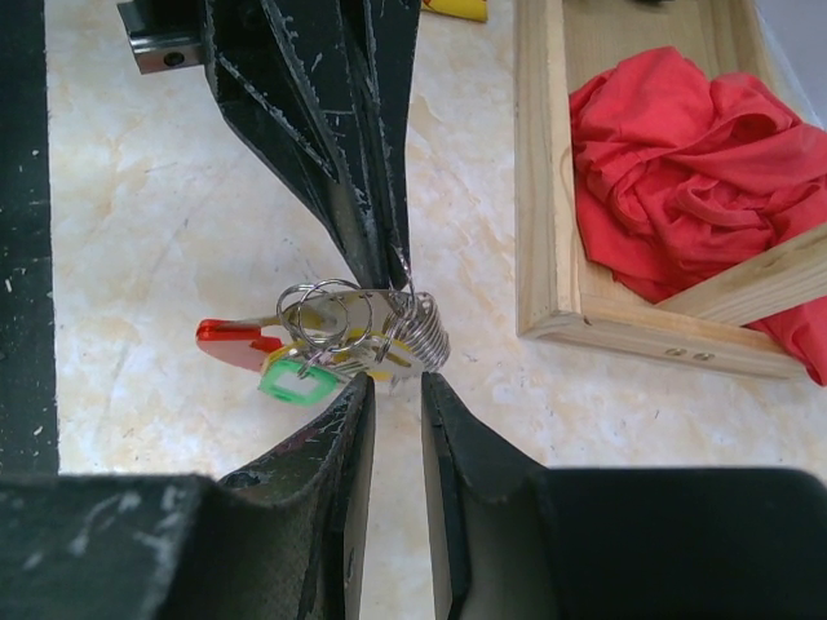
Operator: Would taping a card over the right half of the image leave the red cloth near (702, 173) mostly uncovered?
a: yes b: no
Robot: b: no
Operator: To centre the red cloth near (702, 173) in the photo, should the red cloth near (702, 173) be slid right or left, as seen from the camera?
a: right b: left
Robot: b: left
